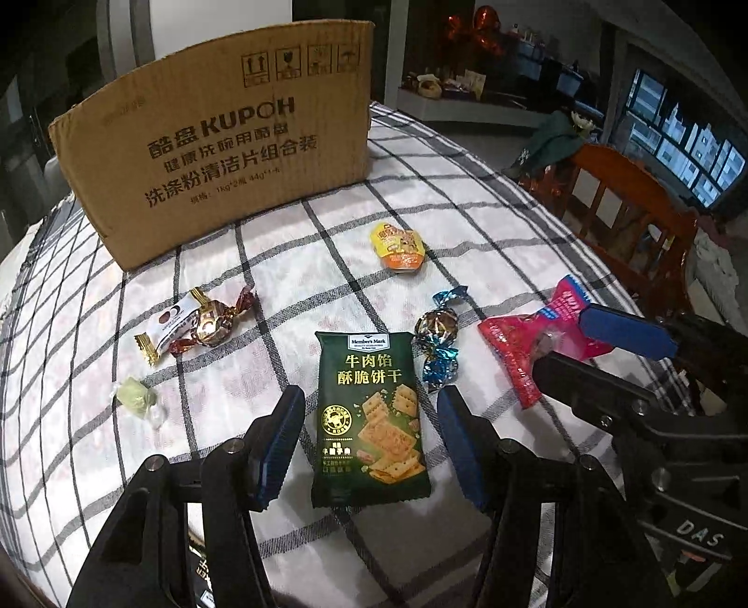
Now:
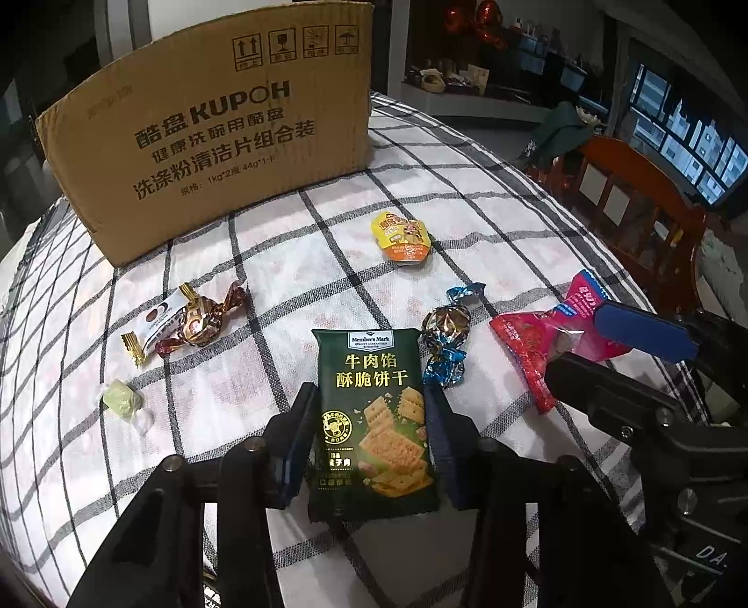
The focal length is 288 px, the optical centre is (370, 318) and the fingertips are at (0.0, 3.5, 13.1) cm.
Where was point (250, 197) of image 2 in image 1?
[256, 206]
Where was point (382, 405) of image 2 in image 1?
[378, 400]
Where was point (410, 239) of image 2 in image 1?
[406, 248]
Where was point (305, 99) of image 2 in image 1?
[308, 114]
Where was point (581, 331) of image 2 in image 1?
[563, 333]
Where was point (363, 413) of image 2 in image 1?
[362, 407]
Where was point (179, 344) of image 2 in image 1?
[191, 344]
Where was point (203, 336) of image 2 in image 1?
[215, 336]
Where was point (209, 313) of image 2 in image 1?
[221, 316]
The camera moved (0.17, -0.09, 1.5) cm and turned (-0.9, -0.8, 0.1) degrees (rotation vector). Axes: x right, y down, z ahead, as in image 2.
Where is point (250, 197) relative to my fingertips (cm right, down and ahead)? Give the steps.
Same point in image 1: (256, 206)
Lens distortion: too large to triangulate
Depth ≈ 19.2 cm
Right of the camera ≈ -9.2 cm
Down from the camera ≈ -9.3 cm
Offset = (right, down, depth) - fingertips = (-9.2, -9.3, 19.2) - (0.0, 3.5, 13.1) = (-9.2, -12.8, 6.1) cm
Would the fingertips close on that exact spot? no
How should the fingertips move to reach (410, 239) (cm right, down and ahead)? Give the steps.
Same point in image 1: (406, 248)
Lens distortion: small
With the camera's turn undone = (406, 248) rotated by (0.9, 0.8, -0.1) degrees = (410, 243)
Disparity in y = 243 - 239 = 4 px, too small to triangulate
Depth ≈ 15.9 cm
Right of the camera ≈ 2.3 cm
Down from the camera ≈ -4.5 cm
Offset = (right, down, depth) - fingertips = (2.3, -4.5, 15.9) - (0.0, 3.5, 13.1) = (2.3, -8.0, 2.8) cm
Would the fingertips close on that exact spot? no
